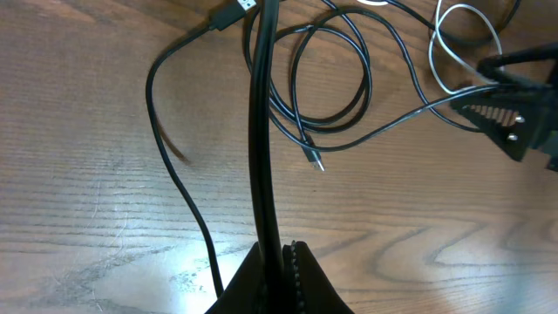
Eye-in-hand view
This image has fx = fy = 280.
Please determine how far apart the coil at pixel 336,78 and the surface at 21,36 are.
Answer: ~252 mm
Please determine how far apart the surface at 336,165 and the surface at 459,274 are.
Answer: ~266 mm
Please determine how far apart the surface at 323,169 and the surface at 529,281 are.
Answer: ~437 mm
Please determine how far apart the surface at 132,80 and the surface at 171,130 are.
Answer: ~48 mm
